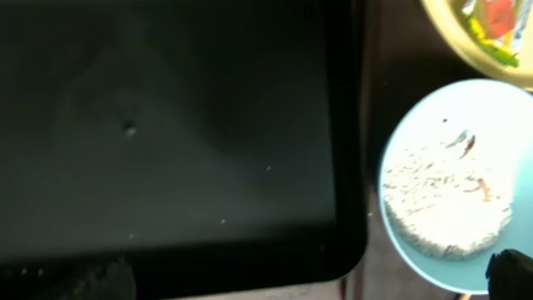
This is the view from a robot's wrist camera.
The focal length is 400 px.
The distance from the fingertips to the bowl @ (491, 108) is 21.0 centimetres.
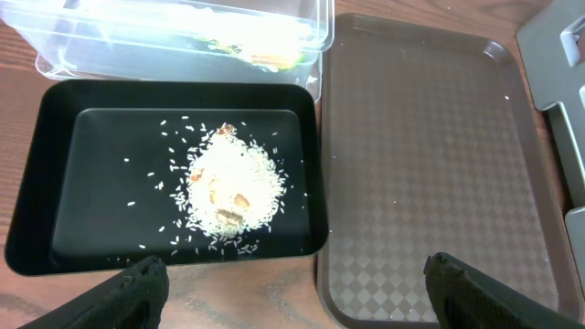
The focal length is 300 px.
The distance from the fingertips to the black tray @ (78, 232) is 28.2 centimetres.
